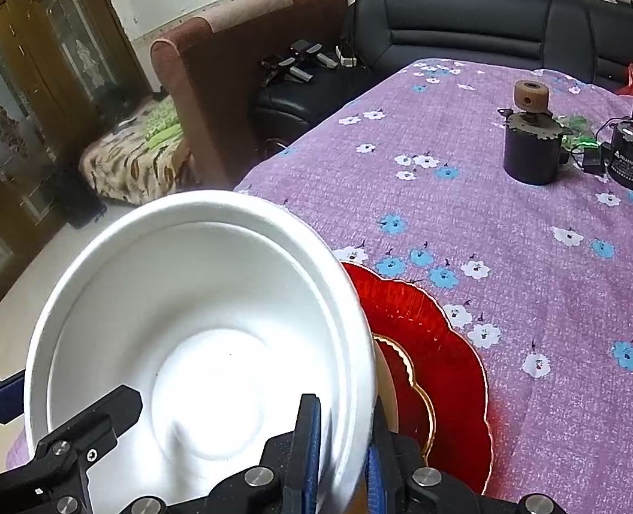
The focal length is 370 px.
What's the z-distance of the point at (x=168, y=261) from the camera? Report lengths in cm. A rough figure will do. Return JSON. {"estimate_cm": 15}
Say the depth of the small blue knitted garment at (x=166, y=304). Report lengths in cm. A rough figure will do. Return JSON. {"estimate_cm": null}
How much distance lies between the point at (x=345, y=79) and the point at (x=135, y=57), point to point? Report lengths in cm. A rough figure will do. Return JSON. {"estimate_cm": 239}
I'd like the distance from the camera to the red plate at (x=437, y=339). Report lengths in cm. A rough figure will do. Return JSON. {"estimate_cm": 18}
